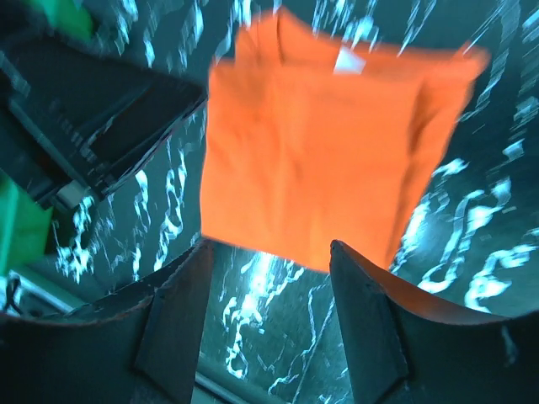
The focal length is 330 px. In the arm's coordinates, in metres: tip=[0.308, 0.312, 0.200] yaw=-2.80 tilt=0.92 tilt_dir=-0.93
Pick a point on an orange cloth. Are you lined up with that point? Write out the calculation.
Orange cloth: at (322, 156)
Where the gripper would land if lowered vertically: (335, 225)
Gap right in the picture ≈ -0.010 m
Gap up in the picture ≈ 0.062 m
Picture right, in the arm's axes = (cos(yaw), sin(yaw)) = (cos(-2.80), sin(-2.80)) = (-0.942, -0.335)
Picture up, in the arm's axes = (-sin(yaw), cos(yaw)) = (0.335, -0.942)
Move = gap right · picture right + gap up · picture up = -0.010 · (-0.942, -0.335) + 0.062 · (0.335, -0.942) = (0.030, -0.055) m
Goal = tip + move = (0.308, 0.312) + (0.030, -0.055) = (0.338, 0.257) m
Distance to move = √(0.030² + (-0.055)²) = 0.063 m
Lined up (within 0.02 m)? 0.063 ≥ 0.02, so no
